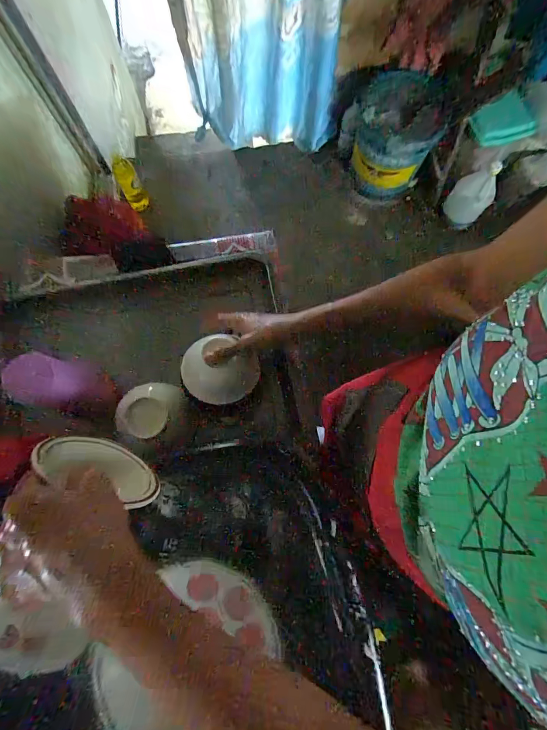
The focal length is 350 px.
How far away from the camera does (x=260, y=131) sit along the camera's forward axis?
1.57 metres

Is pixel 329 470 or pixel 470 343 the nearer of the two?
pixel 470 343

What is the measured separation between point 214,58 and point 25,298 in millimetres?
1226

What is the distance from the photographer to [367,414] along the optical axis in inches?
16.53

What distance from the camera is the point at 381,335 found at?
1.379 ft

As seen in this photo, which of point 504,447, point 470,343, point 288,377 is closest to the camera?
point 504,447

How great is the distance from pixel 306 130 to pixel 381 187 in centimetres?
39.9

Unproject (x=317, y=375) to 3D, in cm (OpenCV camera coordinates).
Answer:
(5.6, 1.3, 44.3)

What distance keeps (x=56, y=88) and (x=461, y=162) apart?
1.43 metres

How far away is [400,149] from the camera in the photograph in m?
1.25

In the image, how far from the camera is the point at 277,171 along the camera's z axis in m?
1.75

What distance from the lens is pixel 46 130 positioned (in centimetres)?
120.3

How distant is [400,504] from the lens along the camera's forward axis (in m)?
0.28

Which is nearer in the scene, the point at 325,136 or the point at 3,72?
the point at 3,72

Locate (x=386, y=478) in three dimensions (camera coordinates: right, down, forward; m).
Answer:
(0.126, 0.126, 0.386)

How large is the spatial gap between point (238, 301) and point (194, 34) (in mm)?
1164

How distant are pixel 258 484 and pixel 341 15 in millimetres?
1415

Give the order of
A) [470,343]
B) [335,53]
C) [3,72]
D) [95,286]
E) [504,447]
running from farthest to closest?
1. [335,53]
2. [3,72]
3. [95,286]
4. [470,343]
5. [504,447]

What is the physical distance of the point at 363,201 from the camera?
4.878 feet

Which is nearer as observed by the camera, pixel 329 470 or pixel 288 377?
pixel 329 470

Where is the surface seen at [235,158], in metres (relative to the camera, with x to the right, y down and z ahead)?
(-0.179, -0.977, 1.647)

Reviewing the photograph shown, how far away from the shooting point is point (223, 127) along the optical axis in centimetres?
150.8

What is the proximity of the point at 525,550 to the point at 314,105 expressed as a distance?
163.5cm
